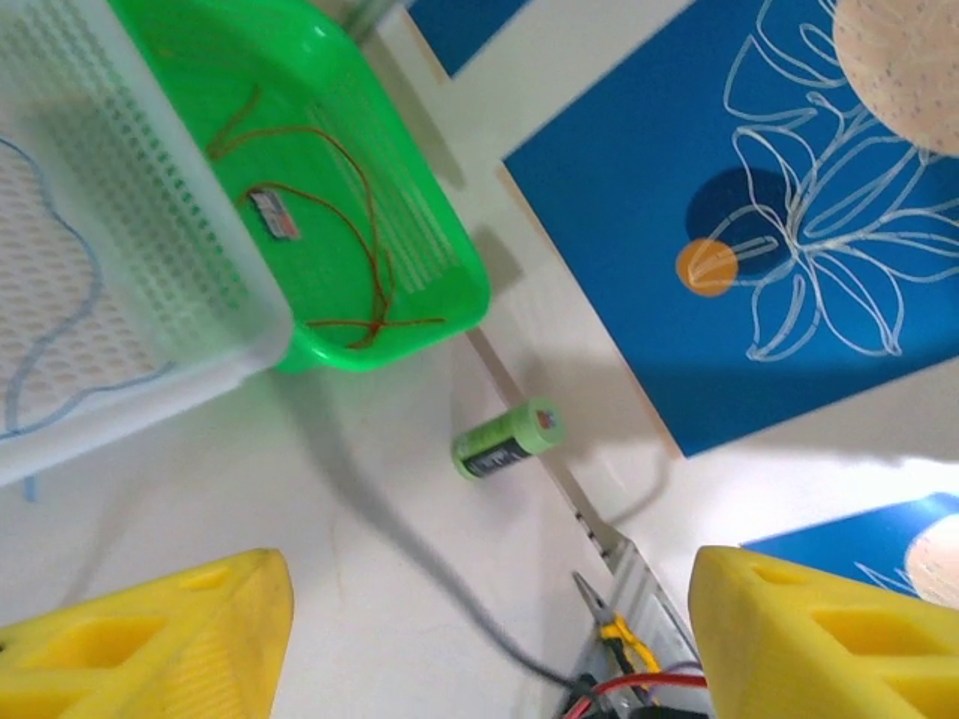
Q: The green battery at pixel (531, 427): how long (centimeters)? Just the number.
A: 11.7
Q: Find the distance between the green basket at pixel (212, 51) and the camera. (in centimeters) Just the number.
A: 55.1
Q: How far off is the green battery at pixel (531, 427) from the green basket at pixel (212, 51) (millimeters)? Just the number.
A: 463
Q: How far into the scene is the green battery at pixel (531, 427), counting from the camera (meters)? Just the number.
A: 0.537
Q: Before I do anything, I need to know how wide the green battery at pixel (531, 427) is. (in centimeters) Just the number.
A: 4.4
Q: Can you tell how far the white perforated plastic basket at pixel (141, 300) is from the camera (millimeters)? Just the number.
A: 413
